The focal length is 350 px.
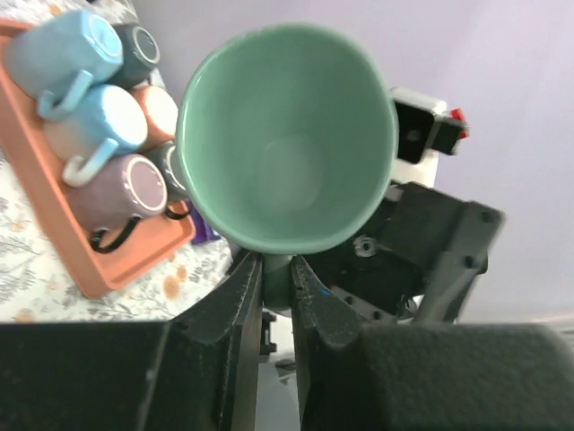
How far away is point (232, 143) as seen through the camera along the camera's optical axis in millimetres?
169

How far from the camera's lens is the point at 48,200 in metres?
0.398

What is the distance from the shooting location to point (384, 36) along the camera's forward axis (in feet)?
2.066

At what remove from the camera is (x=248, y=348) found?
0.084 metres

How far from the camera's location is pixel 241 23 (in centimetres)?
68.6

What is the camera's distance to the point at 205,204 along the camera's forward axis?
0.133 m

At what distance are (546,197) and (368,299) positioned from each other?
1.992 feet

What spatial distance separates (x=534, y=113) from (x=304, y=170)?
62.6 cm

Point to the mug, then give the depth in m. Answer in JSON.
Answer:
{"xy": [287, 144], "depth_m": 0.187}

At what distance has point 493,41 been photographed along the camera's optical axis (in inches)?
23.19

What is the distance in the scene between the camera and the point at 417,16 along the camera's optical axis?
1.987 ft

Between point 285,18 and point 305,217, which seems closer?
point 305,217

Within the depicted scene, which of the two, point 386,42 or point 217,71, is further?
point 386,42

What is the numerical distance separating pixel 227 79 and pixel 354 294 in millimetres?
161

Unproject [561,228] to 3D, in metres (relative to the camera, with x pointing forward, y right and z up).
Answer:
(0.659, 0.535, -0.018)

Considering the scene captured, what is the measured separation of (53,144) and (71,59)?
0.341 feet

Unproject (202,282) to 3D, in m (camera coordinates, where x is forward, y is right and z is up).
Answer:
(0.675, -0.149, -0.122)

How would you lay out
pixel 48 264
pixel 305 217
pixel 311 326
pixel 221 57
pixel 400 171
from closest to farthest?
pixel 311 326 → pixel 221 57 → pixel 305 217 → pixel 400 171 → pixel 48 264
